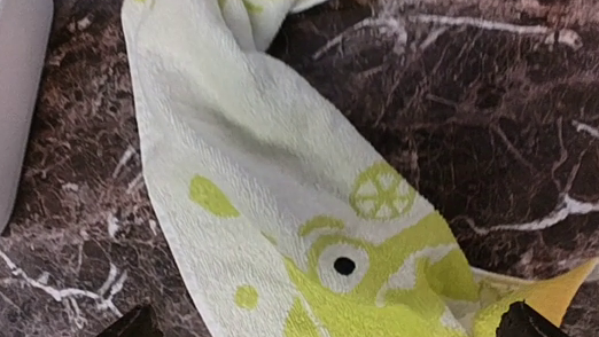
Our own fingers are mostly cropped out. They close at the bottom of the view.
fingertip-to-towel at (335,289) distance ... 66 millimeters
